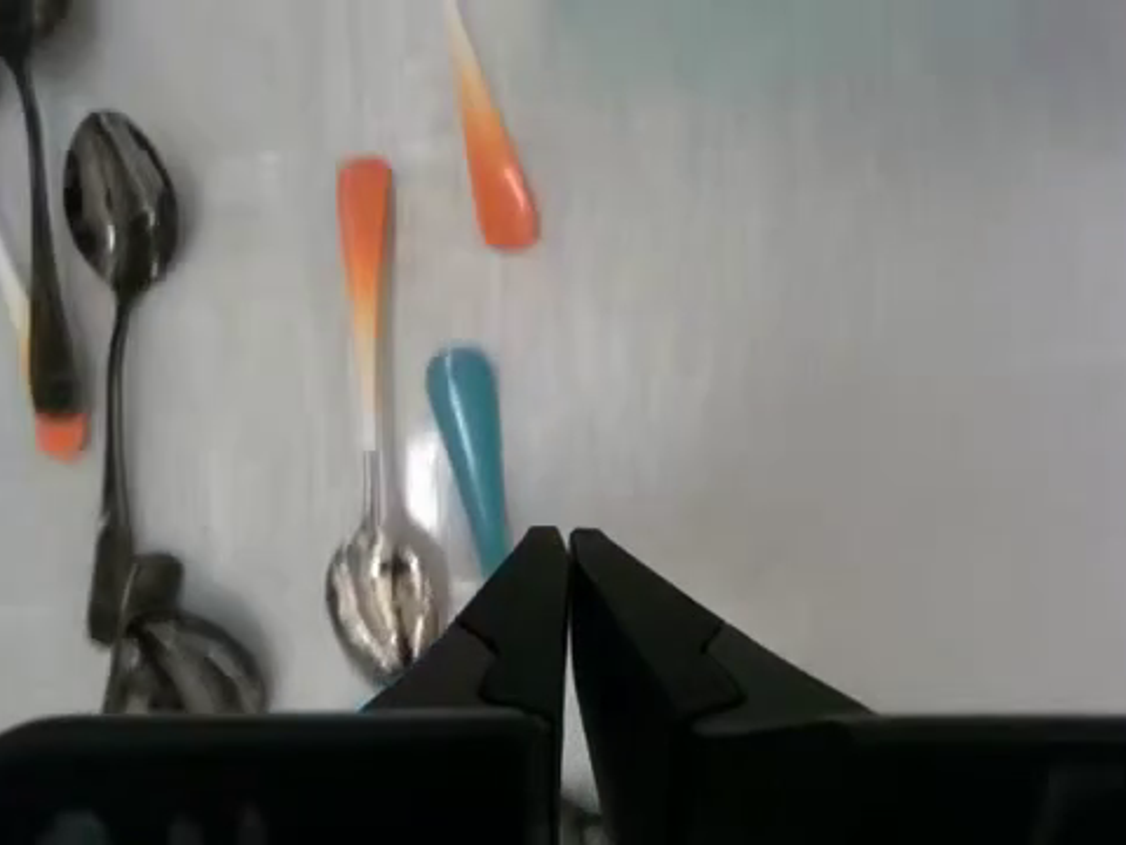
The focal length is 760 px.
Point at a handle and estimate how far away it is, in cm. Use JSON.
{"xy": [362, 172], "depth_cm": 23.2}
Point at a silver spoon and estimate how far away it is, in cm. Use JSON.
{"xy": [378, 585], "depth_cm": 23.1}
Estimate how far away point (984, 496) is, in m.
0.209
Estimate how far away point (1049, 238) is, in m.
0.208
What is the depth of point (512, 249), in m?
0.228
